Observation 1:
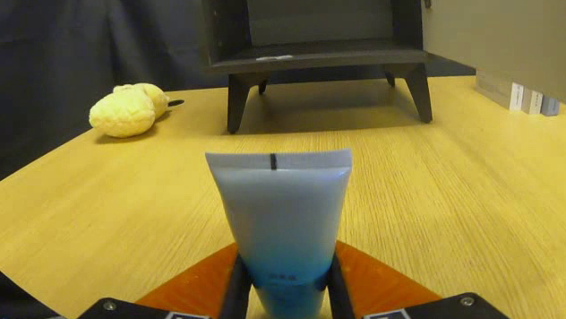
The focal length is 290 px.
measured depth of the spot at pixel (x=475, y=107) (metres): 0.481
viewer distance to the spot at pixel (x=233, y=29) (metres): 0.478
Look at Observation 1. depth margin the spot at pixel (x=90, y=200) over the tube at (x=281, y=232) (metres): 0.218
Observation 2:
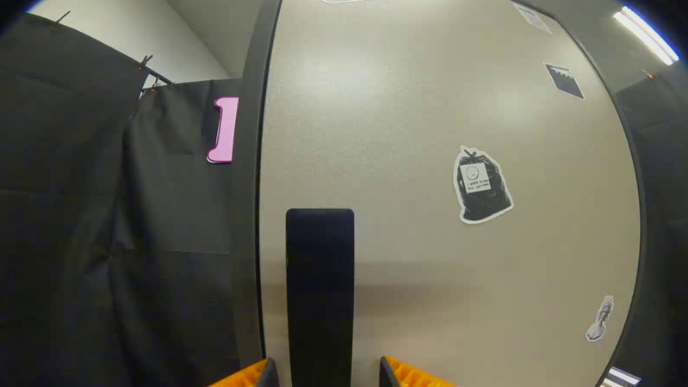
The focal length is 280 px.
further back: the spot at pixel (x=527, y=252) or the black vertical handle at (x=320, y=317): spot at pixel (x=527, y=252)
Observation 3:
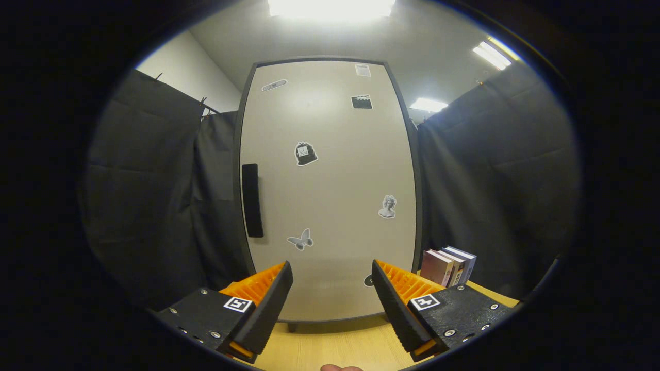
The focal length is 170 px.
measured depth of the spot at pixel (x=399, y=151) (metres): 0.318
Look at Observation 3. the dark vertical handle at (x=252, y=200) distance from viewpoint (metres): 0.263
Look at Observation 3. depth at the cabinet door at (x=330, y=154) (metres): 0.302
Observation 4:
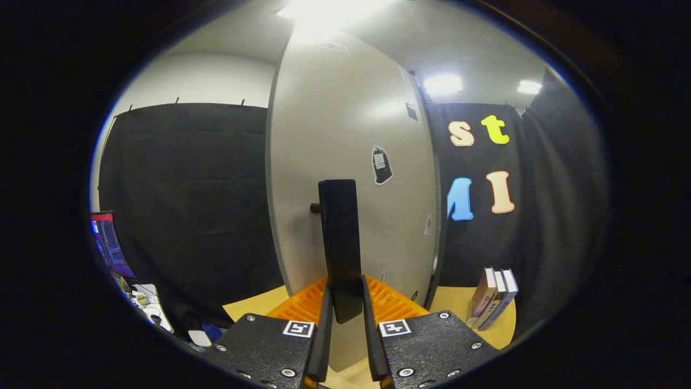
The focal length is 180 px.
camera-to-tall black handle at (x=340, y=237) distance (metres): 0.121
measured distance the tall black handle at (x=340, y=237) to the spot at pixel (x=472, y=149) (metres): 1.156
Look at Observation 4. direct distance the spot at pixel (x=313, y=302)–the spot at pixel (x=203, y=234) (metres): 1.128
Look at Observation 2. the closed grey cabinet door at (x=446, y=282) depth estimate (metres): 0.144
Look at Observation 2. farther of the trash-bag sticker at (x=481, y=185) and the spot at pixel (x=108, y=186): spot at pixel (x=108, y=186)
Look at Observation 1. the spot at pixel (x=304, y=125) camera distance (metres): 0.491
